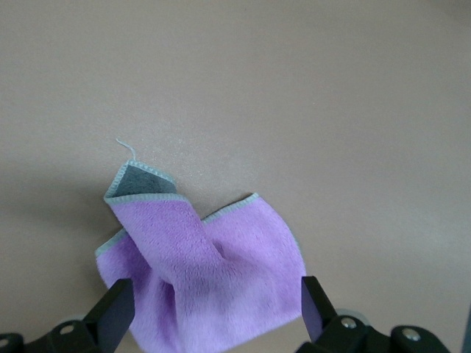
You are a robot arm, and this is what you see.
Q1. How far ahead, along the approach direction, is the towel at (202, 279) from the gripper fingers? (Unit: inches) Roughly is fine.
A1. The towel at (202, 279): 2 in.

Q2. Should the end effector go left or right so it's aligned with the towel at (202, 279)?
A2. Easy: left.

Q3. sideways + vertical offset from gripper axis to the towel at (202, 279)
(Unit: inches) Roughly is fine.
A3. It's 1 in left and 1 in down in the gripper's frame.

